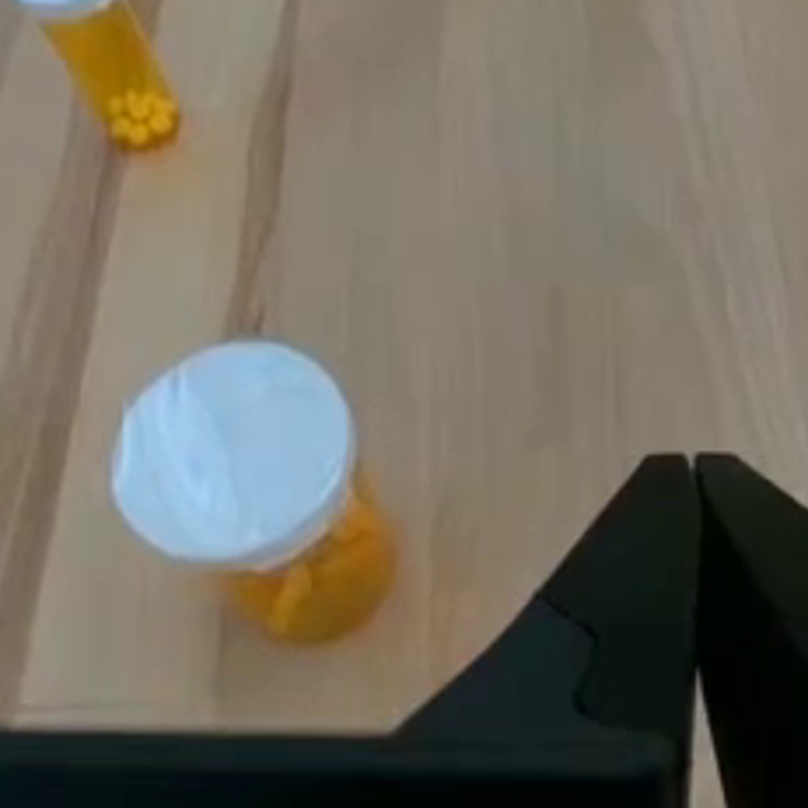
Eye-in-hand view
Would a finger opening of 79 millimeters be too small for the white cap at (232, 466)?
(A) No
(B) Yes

A

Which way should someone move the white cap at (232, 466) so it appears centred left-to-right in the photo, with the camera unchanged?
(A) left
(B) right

B

